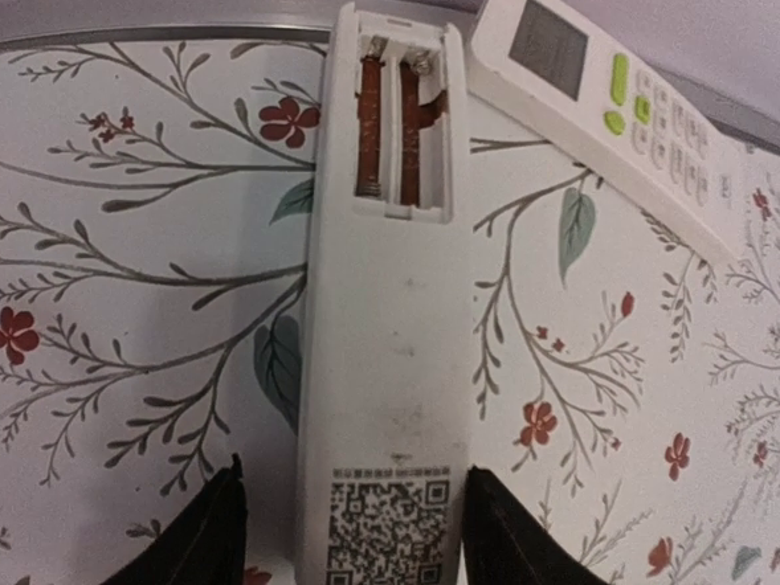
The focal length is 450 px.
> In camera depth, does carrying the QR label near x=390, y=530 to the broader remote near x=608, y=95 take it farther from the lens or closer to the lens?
farther
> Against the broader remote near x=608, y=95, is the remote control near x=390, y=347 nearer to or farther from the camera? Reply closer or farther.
closer
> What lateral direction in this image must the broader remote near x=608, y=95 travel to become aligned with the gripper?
left
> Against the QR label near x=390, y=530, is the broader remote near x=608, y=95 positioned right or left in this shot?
right
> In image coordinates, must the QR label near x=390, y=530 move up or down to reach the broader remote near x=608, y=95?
up
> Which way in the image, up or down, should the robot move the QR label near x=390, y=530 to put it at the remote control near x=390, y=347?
up
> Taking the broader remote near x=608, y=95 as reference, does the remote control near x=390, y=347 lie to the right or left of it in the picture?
left
